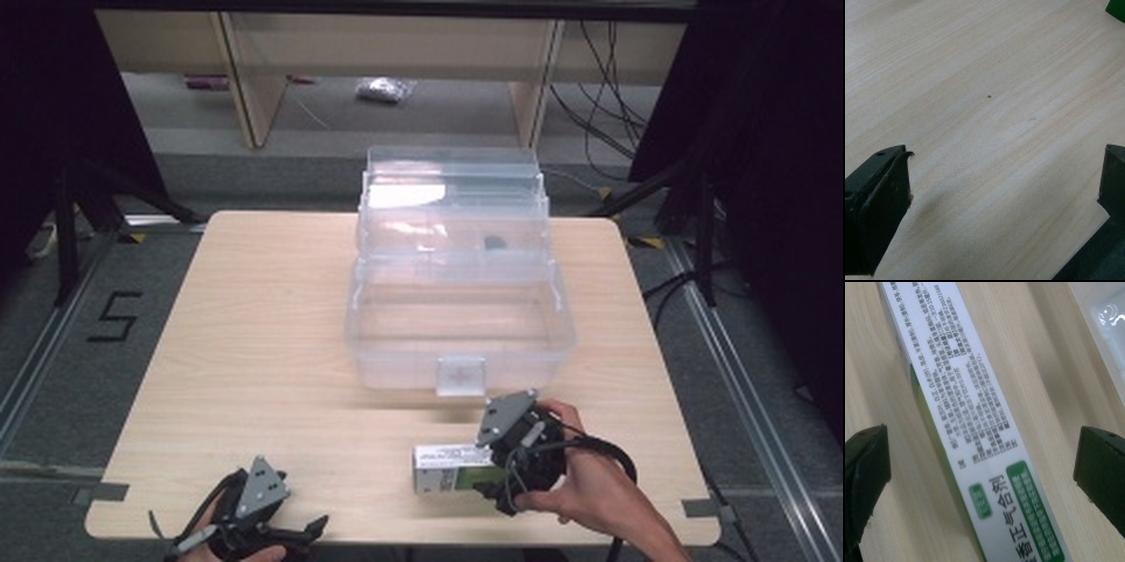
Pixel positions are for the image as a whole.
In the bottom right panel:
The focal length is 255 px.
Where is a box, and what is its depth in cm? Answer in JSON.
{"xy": [969, 416], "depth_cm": 8.8}
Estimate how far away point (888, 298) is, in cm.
9.0
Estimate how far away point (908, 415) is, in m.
0.18
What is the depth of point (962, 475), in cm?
8.5
